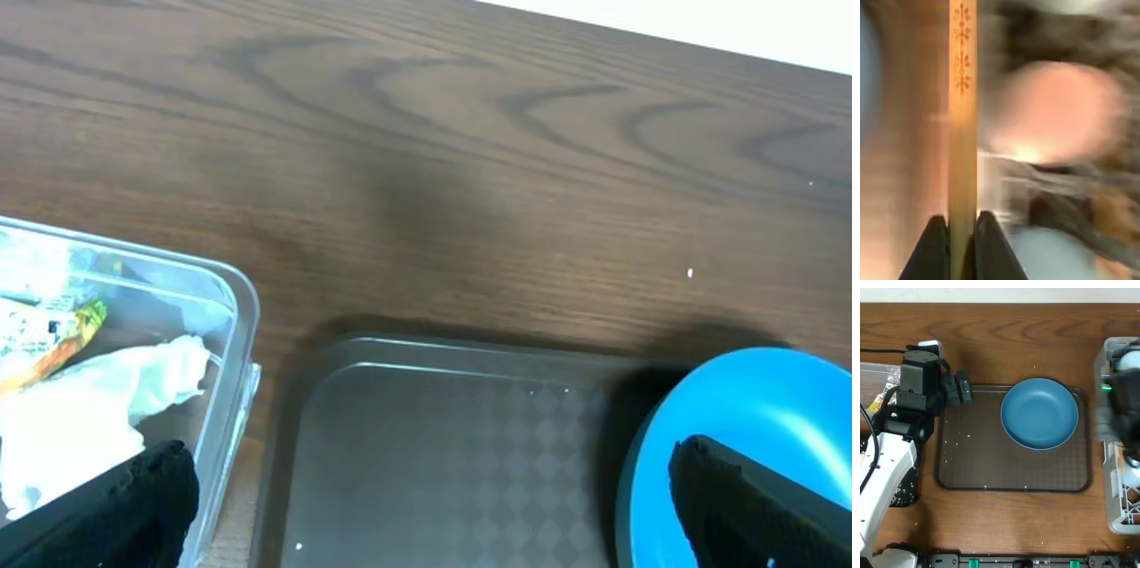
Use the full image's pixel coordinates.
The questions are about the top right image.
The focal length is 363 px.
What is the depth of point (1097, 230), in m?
0.30
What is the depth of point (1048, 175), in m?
0.30
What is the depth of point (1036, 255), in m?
0.25
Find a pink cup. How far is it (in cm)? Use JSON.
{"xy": [1054, 114], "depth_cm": 21.2}
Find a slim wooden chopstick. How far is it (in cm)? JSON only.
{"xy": [961, 79], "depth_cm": 8.8}
